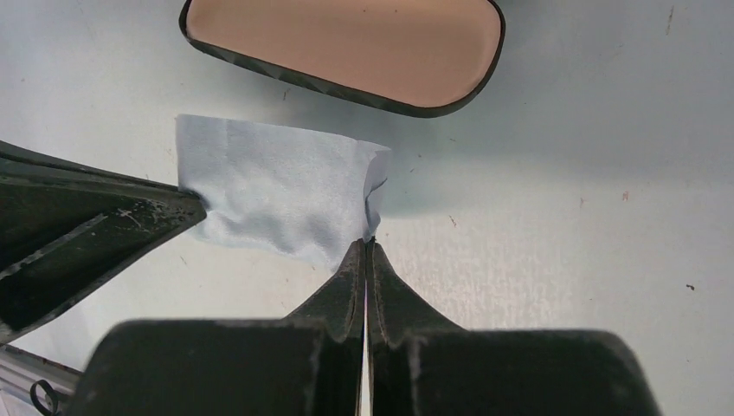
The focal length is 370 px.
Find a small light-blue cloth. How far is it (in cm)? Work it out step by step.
Position in the image: (286, 182)
Edges: (264, 248), (285, 126)
Apparent span = sqrt((285 - 264)^2 + (248 - 126)^2) = 124 px
Actual span ≈ 6.0 cm
Depth = focal length * actual span / apparent span = 370 * 6.0 / 124 = 17.9 cm
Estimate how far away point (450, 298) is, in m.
0.206
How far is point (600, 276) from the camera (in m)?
0.169
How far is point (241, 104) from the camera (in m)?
0.235
